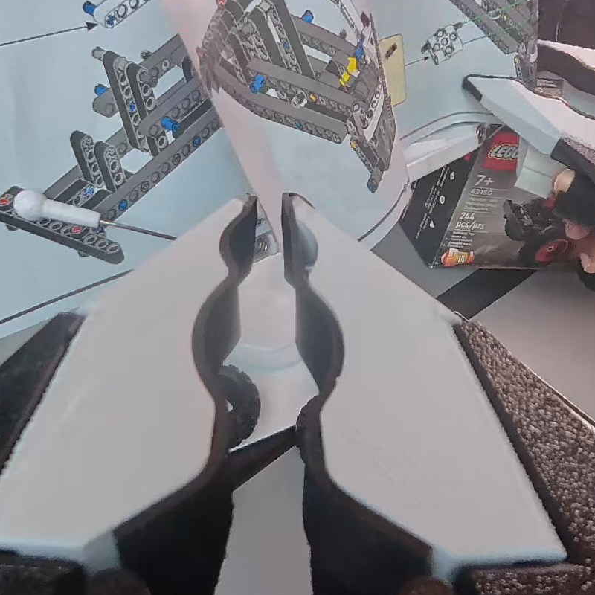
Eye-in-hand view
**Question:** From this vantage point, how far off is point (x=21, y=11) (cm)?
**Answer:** 17.5

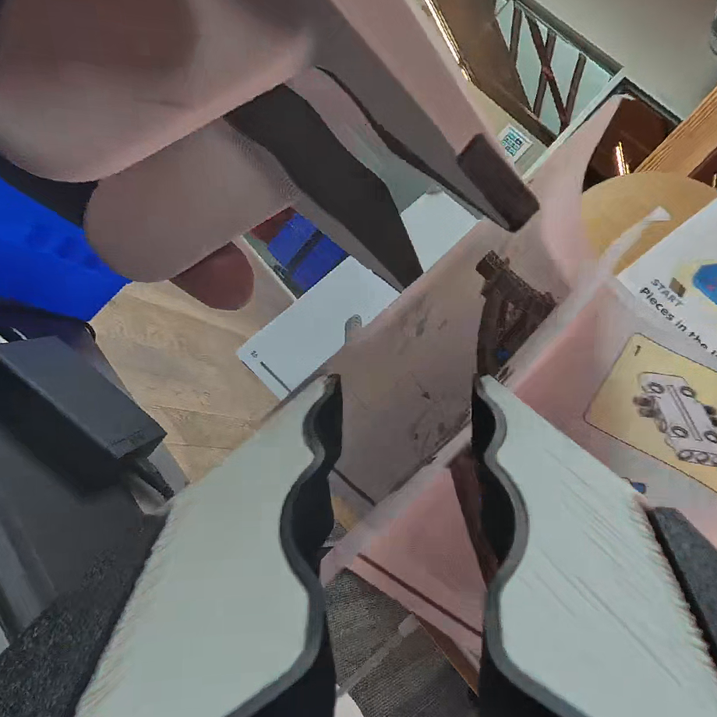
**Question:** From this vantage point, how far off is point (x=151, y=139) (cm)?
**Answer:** 9.8

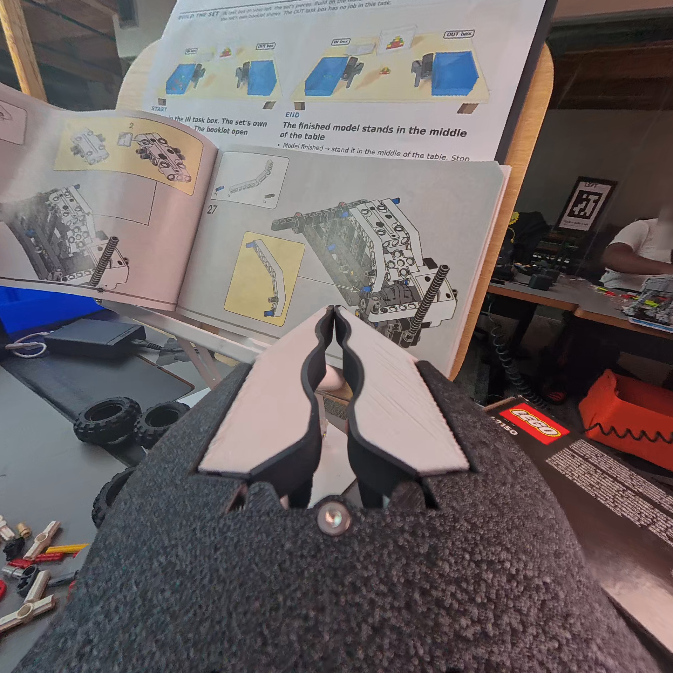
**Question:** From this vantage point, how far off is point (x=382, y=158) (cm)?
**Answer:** 16.5

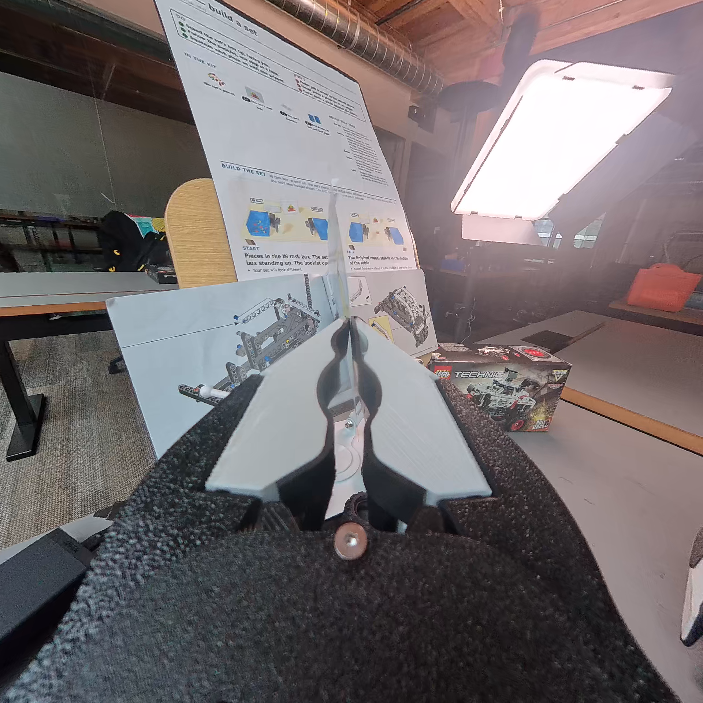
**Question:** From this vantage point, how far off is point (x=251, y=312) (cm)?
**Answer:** 26.7

